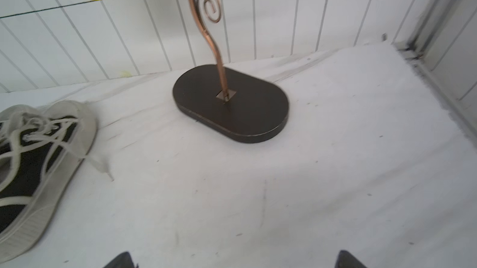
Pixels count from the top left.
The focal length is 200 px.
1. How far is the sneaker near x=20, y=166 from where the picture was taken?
about 28.3 centimeters
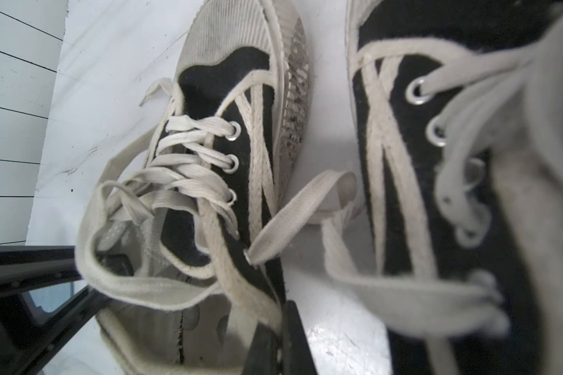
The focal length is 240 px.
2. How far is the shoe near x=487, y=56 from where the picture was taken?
about 6.7 centimeters
